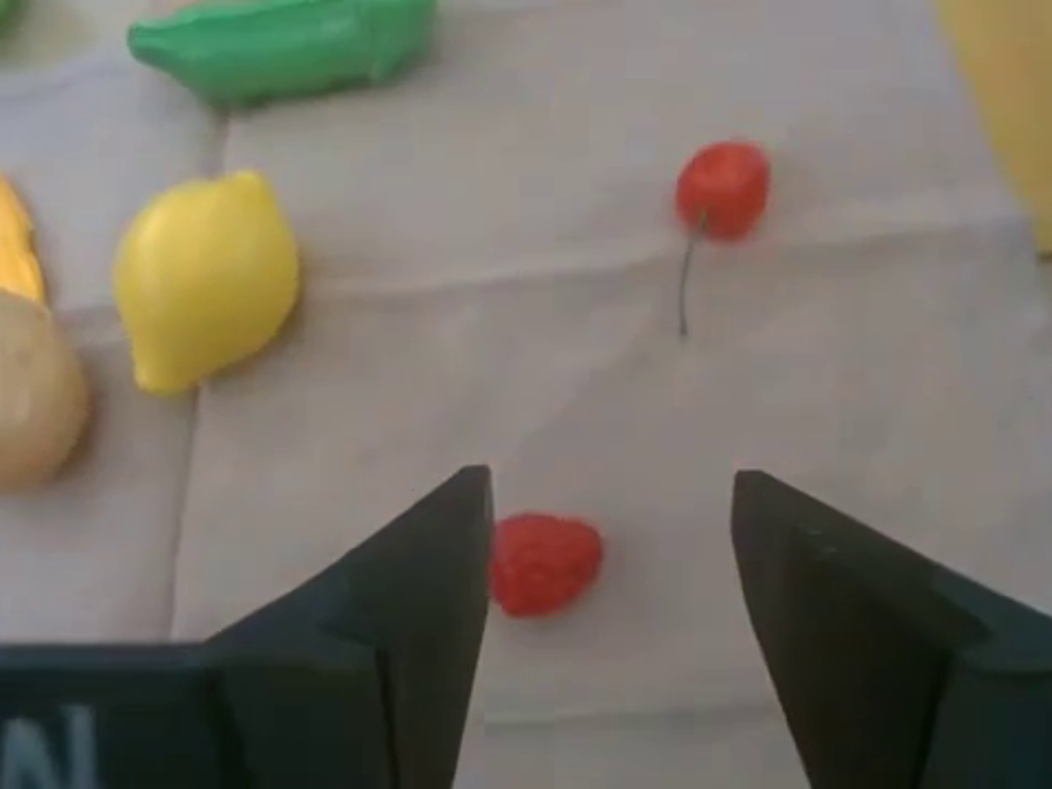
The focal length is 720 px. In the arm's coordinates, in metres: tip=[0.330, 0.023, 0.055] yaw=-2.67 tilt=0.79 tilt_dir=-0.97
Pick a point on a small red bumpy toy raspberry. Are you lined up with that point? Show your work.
Small red bumpy toy raspberry: at (546, 549)
Spot straight below the gripper: (631, 587)
Offset right in the image ≈ -0.018 m
Offset up in the image ≈ 0.007 m
Image right, in the arm's axes = (cos(yaw), sin(yaw)) = (cos(-2.67), sin(-2.67)) = (-0.891, -0.454)
Image up, in the arm's axes = (-sin(yaw), cos(yaw)) = (0.454, -0.891)
Move = offset right × image right + offset up × image up = -0.018 × (-0.891, -0.454) + 0.007 × (0.454, -0.891) = (0.019, 0.002) m
New position = tip + move = (0.330, 0.023) + (0.019, 0.002) = (0.349, 0.025) m
Distance to move = √(0.019² + 0.002²) = 0.019 m
Lined up (within 0.02 m)? 0.019 < 0.02, so yes
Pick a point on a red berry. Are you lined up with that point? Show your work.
Red berry: at (722, 185)
Spot straight below the gripper: (631, 587)
Offset right in the image ≈ 0.029 m
Offset up in the image ≈ 0.099 m
Image right, in the arm's axes = (cos(yaw), sin(yaw)) = (cos(-2.67), sin(-2.67)) = (-0.891, -0.454)
Image up, in the arm's axes = (-sin(yaw), cos(yaw)) = (0.454, -0.891)
Move = offset right × image right + offset up × image up = 0.029 × (-0.891, -0.454) + 0.099 × (0.454, -0.891) = (0.019, -0.101) m
New position = tip + move = (0.330, 0.023) + (0.019, -0.101) = (0.349, -0.078) m
Distance to move = √(0.019² + (-0.101)²) = 0.103 m
Lined up (within 0.02 m)? 0.103 ≥ 0.02, so no
